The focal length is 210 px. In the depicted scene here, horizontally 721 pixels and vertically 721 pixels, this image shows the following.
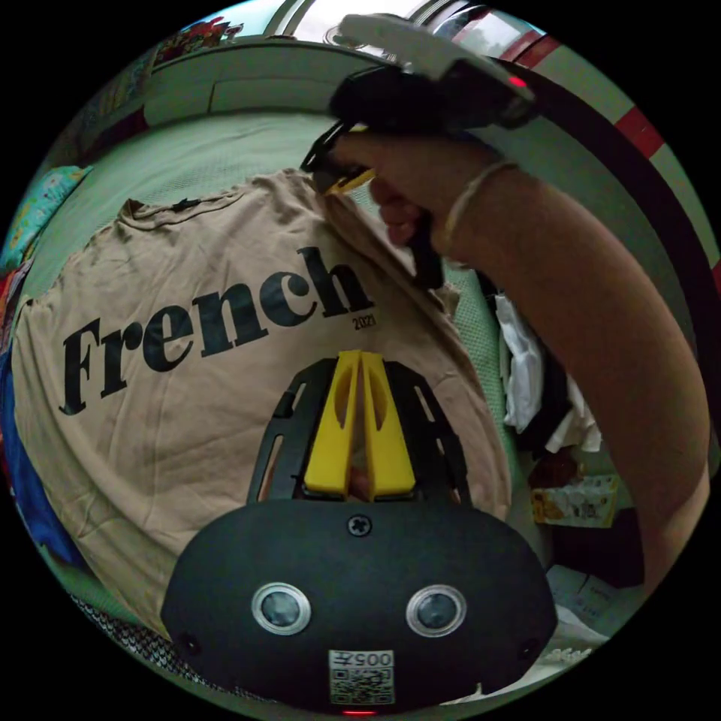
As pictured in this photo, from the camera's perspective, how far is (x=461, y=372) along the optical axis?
27.7 cm

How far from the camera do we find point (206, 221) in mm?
212

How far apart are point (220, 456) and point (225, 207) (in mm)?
350

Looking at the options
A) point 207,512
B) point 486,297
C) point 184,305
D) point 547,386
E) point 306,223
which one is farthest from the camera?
point 486,297

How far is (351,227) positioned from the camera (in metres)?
0.270

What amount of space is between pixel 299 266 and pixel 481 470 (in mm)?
366

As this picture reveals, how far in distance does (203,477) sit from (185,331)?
0.152 meters

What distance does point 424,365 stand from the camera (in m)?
0.262

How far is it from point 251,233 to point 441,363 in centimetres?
31.6

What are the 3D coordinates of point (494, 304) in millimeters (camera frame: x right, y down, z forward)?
(238, -112, 336)

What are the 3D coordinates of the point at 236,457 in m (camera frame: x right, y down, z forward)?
(-0.124, 0.088, 0.170)

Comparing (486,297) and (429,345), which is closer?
(429,345)

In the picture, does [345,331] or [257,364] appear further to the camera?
[345,331]

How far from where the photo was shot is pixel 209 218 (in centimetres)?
21.5

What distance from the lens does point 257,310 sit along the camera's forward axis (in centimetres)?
21.2

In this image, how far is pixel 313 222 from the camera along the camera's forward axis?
27.4 centimetres

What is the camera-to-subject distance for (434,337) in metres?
0.281

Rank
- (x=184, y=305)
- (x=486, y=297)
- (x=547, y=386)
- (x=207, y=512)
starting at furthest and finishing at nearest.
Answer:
(x=486, y=297)
(x=547, y=386)
(x=184, y=305)
(x=207, y=512)

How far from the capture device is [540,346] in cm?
23.2

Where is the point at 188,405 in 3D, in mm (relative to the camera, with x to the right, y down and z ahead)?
(-175, 39, 163)

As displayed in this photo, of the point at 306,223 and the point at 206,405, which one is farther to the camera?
the point at 306,223

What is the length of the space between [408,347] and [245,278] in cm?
21.9

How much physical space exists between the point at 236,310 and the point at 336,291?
0.122 m
